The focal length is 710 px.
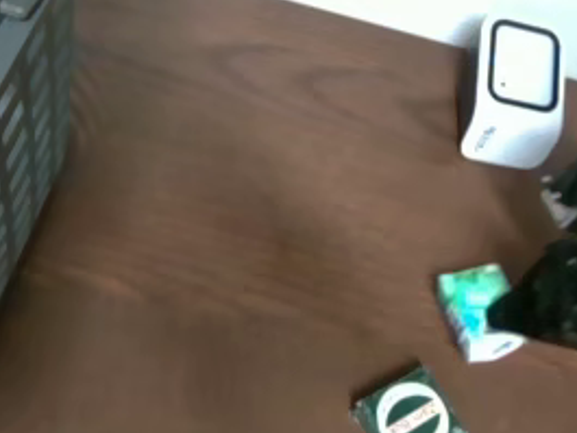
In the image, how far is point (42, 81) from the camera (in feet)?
1.39

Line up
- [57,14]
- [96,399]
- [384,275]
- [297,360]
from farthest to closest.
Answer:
1. [384,275]
2. [297,360]
3. [96,399]
4. [57,14]

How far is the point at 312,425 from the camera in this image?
51.8cm

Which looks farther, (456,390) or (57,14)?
(456,390)

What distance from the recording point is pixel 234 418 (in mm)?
512

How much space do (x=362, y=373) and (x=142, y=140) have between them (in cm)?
26.9

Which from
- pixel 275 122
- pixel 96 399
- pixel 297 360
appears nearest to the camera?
pixel 96 399

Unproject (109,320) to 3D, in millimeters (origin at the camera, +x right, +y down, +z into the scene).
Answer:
(-128, 77, 536)

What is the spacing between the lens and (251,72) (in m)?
0.68

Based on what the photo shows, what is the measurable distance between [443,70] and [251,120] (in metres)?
0.22

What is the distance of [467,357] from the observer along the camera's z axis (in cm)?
55.8

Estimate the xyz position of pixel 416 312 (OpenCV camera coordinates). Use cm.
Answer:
(10.8, 8.0, 58.0)

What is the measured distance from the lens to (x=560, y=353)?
581 millimetres

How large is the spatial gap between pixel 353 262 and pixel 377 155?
0.12 m

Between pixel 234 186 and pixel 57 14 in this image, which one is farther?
pixel 234 186

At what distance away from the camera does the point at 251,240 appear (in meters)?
0.59

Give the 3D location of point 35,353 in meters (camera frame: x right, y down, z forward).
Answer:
(-0.173, 0.096, 0.516)

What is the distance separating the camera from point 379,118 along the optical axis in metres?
0.68

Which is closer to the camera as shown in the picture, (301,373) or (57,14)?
(57,14)

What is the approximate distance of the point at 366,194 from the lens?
63.2 cm

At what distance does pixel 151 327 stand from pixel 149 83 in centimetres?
23.1

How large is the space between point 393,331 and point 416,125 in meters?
0.22

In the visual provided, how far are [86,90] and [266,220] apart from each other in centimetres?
19.3
